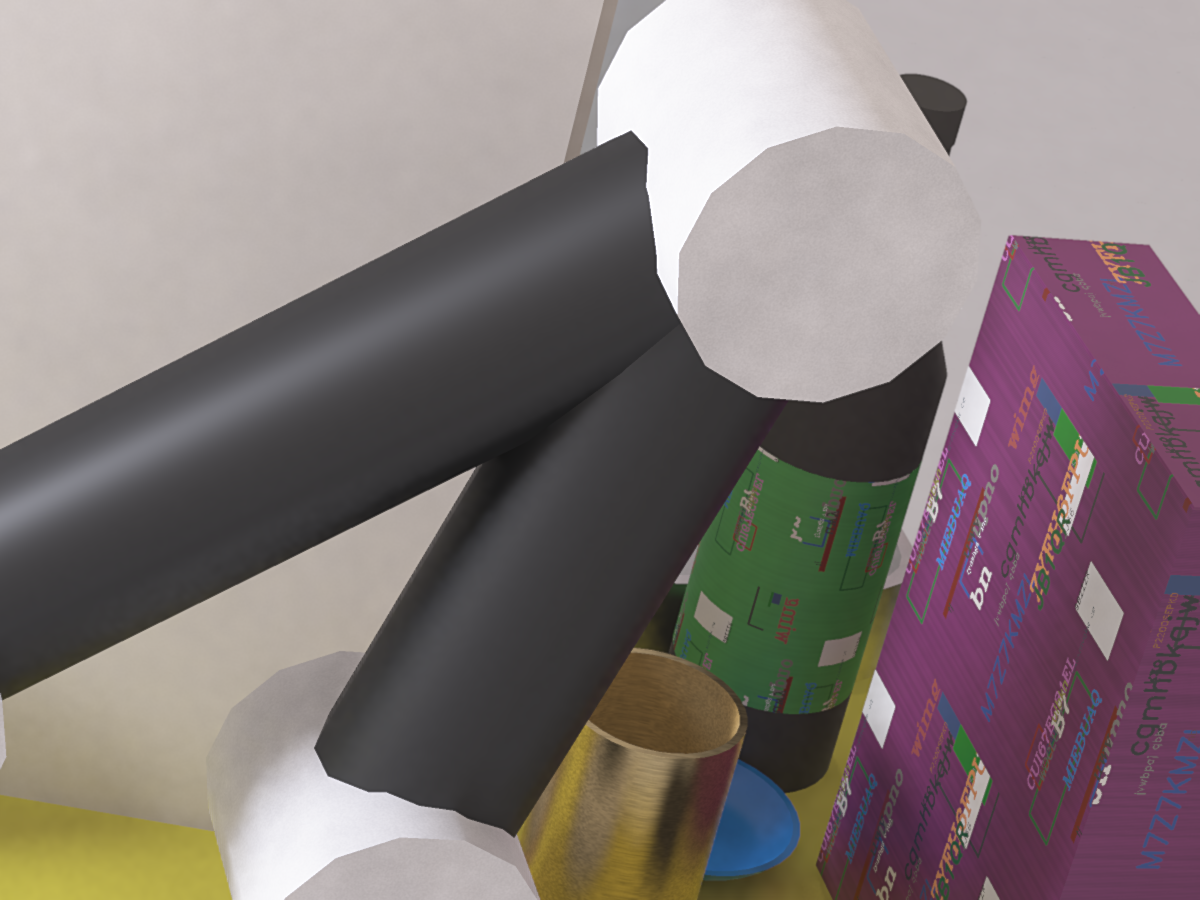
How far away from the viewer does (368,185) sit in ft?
5.13

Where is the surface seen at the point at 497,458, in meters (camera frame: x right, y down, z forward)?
(-0.033, 0.003, 1.448)

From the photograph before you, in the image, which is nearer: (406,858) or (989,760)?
(406,858)

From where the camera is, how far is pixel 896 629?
170.9 cm

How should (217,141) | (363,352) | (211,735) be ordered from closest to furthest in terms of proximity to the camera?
(363,352), (217,141), (211,735)

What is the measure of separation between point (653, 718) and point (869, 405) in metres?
0.15

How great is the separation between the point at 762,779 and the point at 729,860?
1.81 inches

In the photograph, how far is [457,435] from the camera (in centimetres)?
141.7

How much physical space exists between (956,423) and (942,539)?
1.73 inches

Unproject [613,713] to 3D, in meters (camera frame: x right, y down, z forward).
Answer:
(0.005, 0.099, 1.684)

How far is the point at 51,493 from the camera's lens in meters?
1.44

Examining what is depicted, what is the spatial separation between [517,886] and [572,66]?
0.932 ft

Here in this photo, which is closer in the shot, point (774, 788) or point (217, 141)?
point (217, 141)

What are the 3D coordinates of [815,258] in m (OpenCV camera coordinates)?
(0.066, -0.059, 1.371)

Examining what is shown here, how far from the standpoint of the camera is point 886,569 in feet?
5.84

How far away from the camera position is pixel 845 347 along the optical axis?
54.77 inches

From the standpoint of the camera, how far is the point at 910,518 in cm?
376.6

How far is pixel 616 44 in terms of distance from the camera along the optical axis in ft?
6.99

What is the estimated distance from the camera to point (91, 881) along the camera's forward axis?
65.33 inches

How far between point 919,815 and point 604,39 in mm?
332

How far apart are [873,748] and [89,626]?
15.38 inches

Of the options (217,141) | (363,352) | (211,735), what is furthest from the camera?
(211,735)

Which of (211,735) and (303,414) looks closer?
(303,414)
